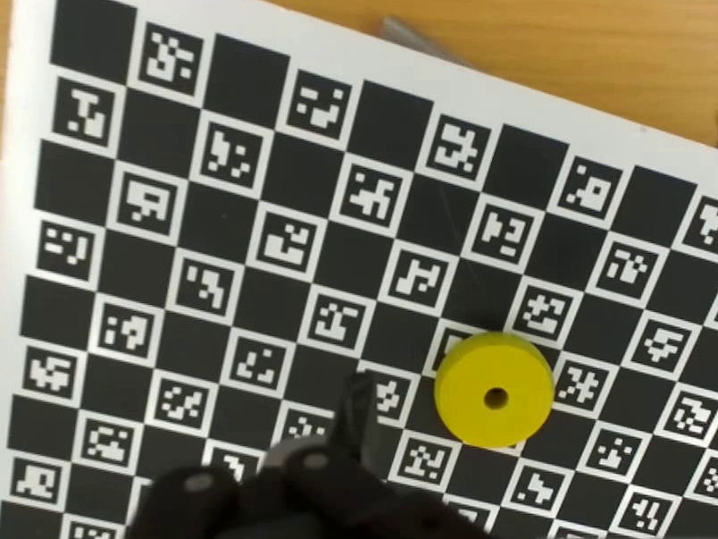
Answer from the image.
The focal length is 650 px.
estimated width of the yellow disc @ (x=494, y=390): 4 cm
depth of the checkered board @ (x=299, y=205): 19 cm
